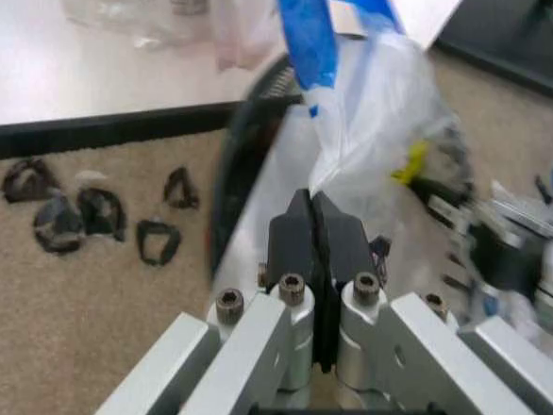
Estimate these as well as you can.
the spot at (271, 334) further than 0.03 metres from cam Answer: Yes.
